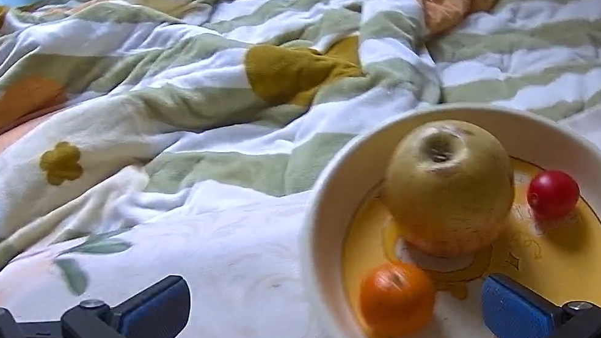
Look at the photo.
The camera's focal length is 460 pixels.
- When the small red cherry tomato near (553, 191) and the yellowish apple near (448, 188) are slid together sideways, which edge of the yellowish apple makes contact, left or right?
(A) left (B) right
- B
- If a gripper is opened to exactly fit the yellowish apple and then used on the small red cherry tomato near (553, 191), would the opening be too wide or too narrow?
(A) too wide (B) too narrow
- A
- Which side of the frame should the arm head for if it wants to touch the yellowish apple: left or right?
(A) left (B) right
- B
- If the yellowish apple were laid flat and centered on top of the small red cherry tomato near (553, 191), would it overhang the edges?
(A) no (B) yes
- B
